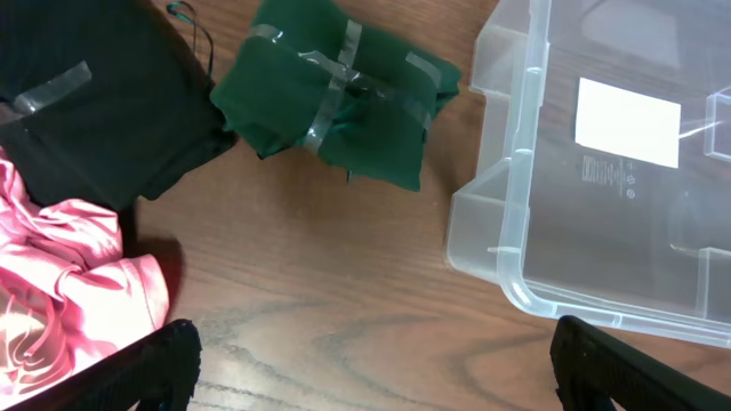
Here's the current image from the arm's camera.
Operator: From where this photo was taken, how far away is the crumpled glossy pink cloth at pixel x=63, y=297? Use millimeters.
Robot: 234
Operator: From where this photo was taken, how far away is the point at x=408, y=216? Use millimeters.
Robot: 330
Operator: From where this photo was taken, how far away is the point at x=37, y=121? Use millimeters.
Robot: 243
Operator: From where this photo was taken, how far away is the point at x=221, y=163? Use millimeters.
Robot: 306
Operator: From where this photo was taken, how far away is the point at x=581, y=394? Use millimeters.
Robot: 83
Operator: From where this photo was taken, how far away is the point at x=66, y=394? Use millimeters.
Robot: 59
